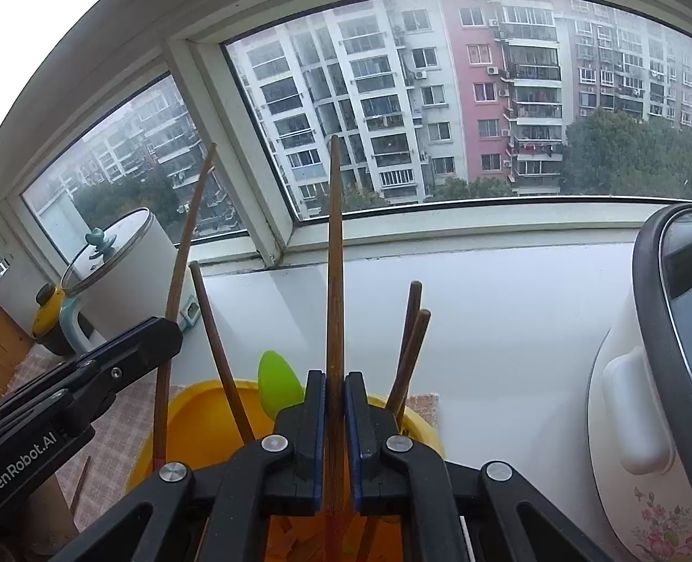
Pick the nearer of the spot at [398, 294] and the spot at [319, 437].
The spot at [319, 437]
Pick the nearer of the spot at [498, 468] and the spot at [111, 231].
The spot at [498, 468]
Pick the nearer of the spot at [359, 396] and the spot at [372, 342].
The spot at [359, 396]
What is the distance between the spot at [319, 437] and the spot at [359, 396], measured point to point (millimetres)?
Around 24 mm
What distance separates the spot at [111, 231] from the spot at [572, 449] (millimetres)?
Around 604 mm
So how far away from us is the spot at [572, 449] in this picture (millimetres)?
Around 189 mm
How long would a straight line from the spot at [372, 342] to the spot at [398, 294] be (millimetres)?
Around 68 mm
